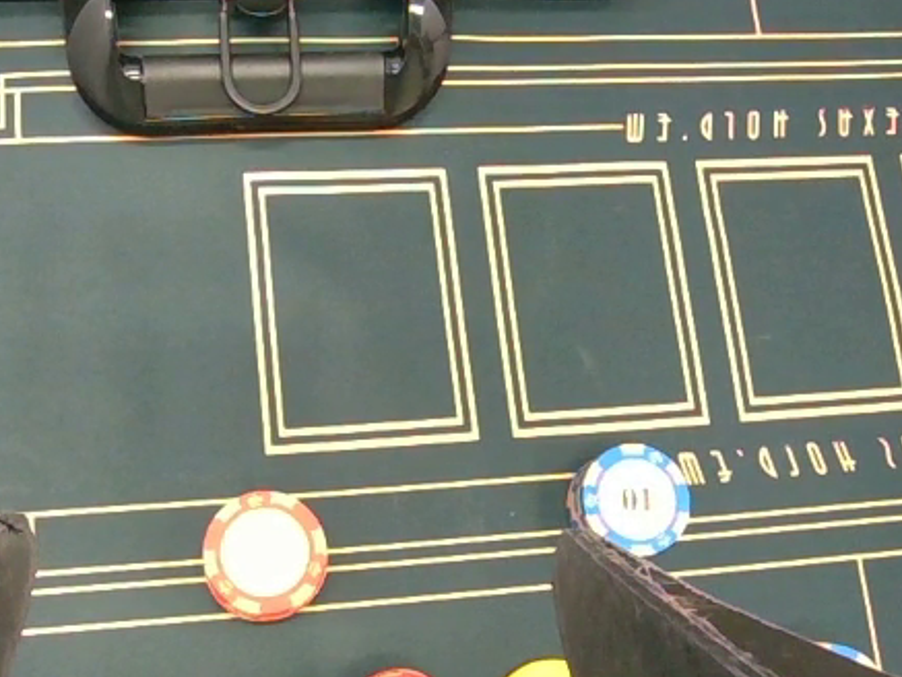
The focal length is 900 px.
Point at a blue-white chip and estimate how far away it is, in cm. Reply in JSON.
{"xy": [630, 481], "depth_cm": 31.6}
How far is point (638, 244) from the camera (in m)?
0.350
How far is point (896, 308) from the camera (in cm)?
35.8
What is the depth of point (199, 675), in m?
0.305
